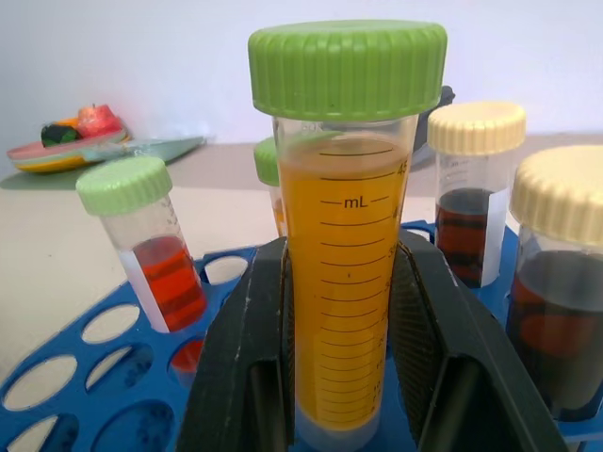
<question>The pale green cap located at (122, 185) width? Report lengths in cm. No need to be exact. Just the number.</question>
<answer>3</answer>
